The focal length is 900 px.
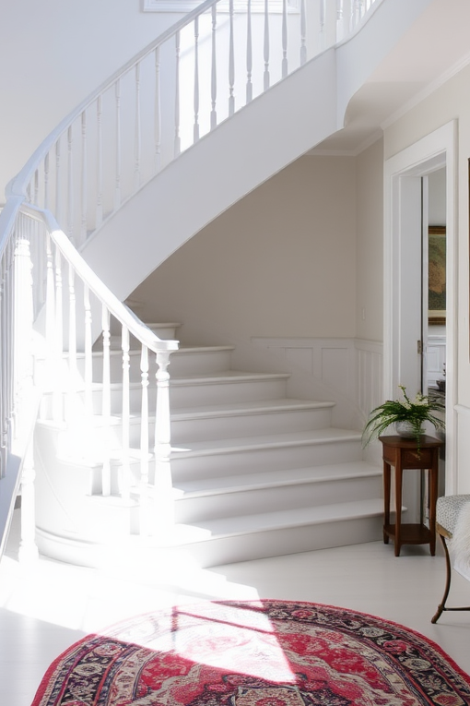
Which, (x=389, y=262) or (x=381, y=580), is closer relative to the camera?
(x=381, y=580)

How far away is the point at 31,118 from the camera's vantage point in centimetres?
696

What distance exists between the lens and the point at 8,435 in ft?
12.9

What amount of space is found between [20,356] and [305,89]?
8.11 feet

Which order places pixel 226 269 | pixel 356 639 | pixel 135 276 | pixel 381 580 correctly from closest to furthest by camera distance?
pixel 356 639 < pixel 381 580 < pixel 135 276 < pixel 226 269

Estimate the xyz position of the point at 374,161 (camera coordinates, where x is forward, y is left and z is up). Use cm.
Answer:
(635, -98, 134)

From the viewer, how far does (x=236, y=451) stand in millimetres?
5211

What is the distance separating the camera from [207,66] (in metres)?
7.16

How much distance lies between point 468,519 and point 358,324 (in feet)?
11.8

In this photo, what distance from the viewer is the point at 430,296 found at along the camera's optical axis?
735cm

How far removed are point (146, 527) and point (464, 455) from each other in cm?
168

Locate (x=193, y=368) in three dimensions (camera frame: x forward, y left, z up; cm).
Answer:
(644, 30, -11)

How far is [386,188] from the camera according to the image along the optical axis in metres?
5.84

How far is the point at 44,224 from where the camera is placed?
191 inches

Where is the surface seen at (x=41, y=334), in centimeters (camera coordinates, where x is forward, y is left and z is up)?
(493, 107, 10)

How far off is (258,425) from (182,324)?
1476mm

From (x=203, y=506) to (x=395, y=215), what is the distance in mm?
2284

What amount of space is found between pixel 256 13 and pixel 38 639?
16.6ft

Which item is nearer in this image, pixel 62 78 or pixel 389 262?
pixel 389 262

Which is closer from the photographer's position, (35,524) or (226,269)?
(35,524)

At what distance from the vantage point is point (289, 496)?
5.11 meters

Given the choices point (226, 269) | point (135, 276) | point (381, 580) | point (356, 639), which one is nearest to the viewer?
point (356, 639)

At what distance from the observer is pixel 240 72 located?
7095mm
